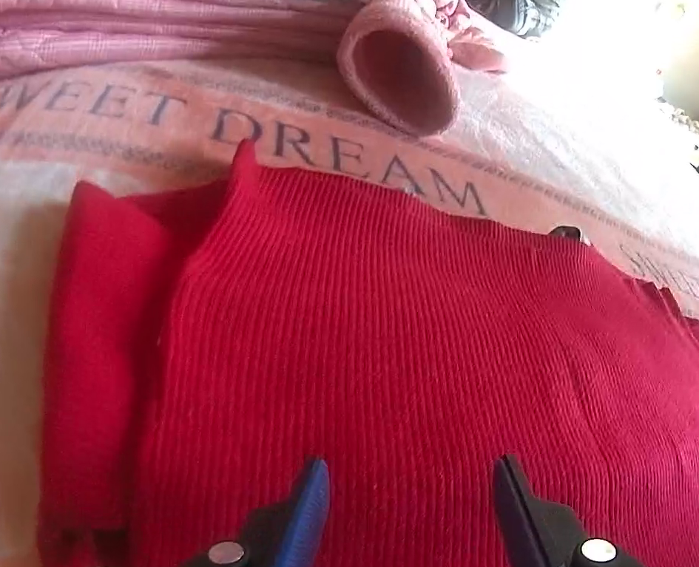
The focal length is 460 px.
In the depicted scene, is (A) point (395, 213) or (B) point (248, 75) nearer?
(A) point (395, 213)

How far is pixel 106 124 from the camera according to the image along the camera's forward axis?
0.245 meters

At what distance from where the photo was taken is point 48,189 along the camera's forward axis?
0.200 meters

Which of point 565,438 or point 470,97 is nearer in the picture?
point 565,438

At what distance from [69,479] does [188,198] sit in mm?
149

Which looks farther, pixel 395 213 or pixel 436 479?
pixel 395 213

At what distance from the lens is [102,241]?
0.168 metres

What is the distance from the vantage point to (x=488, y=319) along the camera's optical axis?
9.04 inches

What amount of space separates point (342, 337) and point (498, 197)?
220mm

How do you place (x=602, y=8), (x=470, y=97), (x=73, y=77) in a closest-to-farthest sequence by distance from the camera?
(x=73, y=77) → (x=470, y=97) → (x=602, y=8)

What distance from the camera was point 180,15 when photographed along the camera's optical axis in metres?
0.296

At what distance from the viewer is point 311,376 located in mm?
173

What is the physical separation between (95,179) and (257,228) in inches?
3.93

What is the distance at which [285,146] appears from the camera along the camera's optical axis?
0.293 m

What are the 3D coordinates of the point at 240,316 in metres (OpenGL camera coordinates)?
(-0.044, -0.012, -0.180)

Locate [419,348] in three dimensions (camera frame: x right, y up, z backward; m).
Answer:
(0.031, -0.029, -0.199)

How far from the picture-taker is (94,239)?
166 millimetres

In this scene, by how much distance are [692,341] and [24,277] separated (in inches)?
18.18

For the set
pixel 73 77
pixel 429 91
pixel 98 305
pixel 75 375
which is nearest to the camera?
pixel 75 375

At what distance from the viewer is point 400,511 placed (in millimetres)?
145

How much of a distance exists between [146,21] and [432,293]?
1.001ft

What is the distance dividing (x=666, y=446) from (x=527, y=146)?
1.161ft

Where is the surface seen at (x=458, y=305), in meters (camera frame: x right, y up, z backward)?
(0.056, -0.011, -0.229)
